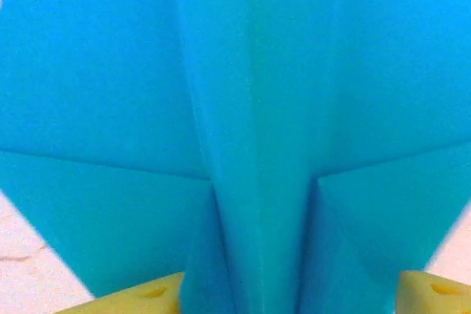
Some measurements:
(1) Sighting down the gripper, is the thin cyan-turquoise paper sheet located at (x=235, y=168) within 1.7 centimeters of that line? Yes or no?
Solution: No
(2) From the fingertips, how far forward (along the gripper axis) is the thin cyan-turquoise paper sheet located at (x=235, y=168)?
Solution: 0.010 meters
